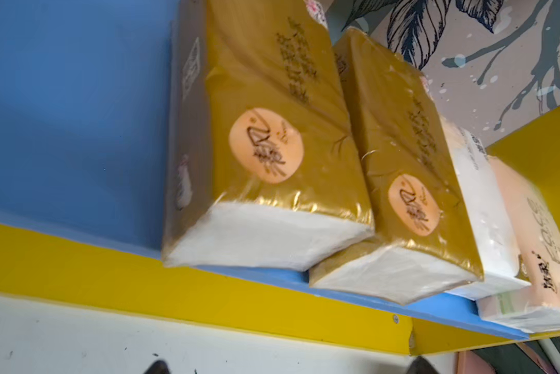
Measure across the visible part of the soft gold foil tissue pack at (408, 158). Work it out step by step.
Physical size ≈ 15.2 cm
Edges: (393, 301), (418, 70)
Size in the image = √((418 - 393)² + (301 - 70)²) = 232 px
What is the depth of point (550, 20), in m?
0.545
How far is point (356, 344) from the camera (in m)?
0.377
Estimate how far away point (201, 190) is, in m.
0.136
